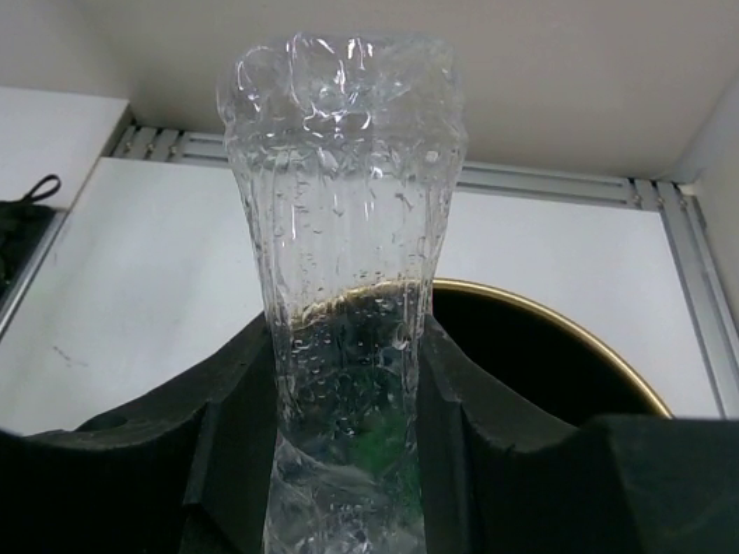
(1) Compared with pixel (192, 114), is pixel (38, 267) closer to the camera?
Solution: yes
(2) 20 cm — is pixel (329, 56) closer than that to the camera?
Solution: yes
(3) How far apart are pixel (37, 136) and pixel (192, 114) in real space, point to point? I need it in centimetres. Tell me briefly.
Solution: Going straight from pixel (37, 136) to pixel (192, 114) covers 19.2 cm.
